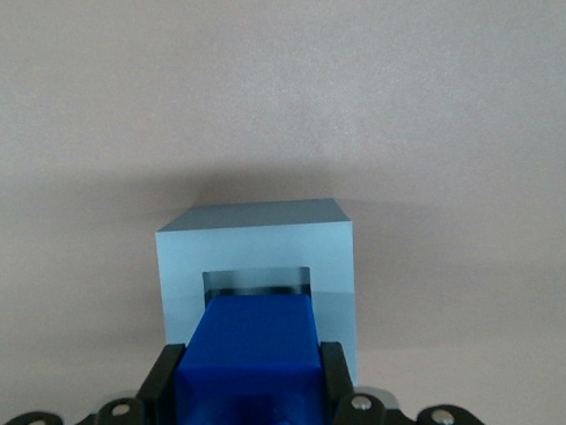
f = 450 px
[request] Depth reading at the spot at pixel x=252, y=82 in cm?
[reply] 26.9
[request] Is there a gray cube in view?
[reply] Yes.
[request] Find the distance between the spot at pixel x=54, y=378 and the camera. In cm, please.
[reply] 30.2
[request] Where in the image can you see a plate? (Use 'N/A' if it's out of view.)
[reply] N/A
